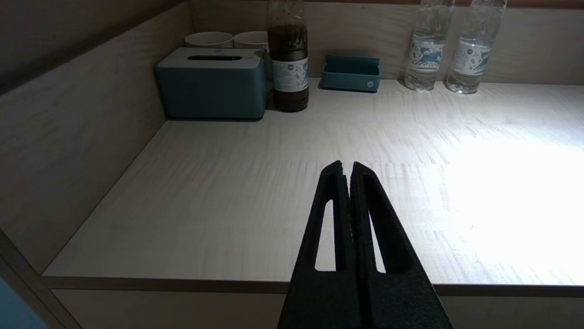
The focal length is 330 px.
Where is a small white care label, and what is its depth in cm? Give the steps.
Pixel: (288, 71)
Edge pixels: (272, 76), (308, 74)
Size in the image = √((308 - 272)² + (76 - 74)²) = 36 px
Physical size ≈ 6.0 cm
Distance = focal length × physical size / size in the image = 330 × 6.0 / 36 = 55.0 cm
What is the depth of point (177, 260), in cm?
32.6
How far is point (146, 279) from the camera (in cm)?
30.9
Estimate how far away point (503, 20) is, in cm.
64.5
